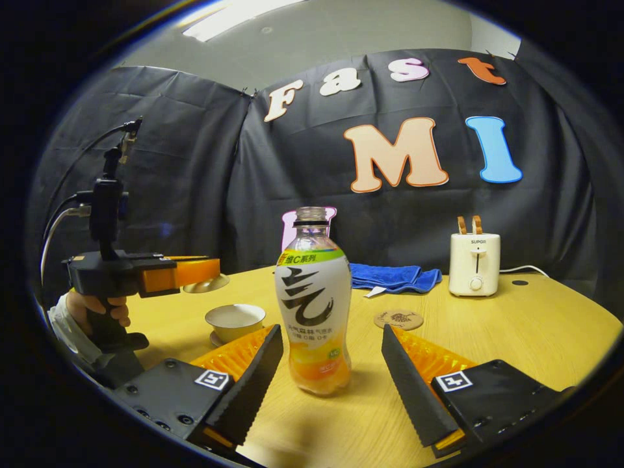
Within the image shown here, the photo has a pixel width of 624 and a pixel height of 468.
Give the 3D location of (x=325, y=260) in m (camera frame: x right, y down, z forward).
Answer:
(0.010, 0.021, 0.144)

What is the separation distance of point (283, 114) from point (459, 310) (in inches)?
48.07

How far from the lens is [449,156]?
1.881ft

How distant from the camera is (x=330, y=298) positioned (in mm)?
143

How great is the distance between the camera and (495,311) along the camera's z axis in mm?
263

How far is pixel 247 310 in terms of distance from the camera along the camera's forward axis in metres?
0.274

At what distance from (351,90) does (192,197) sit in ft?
3.448

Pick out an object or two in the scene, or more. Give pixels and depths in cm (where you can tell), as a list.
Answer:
- round brown coaster [398, 319]: 33.8 cm
- open white teacup [235, 320]
- folded blue towel [394, 276]: 58.7 cm
- lid [211, 284]
- wooden table [545, 325]
- uncapped bottle [313, 305]: 14.1 cm

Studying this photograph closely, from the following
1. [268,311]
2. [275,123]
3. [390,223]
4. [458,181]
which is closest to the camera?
[268,311]

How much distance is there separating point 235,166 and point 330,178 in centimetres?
60.1

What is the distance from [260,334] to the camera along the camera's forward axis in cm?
13.1

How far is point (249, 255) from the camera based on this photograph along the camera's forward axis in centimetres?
103.0

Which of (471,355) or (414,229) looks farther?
(414,229)

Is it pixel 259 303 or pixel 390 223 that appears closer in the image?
pixel 259 303

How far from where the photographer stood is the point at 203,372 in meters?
0.069

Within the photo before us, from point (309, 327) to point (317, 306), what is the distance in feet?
0.075

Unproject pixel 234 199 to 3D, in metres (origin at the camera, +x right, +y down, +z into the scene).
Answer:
(-0.423, -0.212, 1.066)

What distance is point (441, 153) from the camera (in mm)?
590
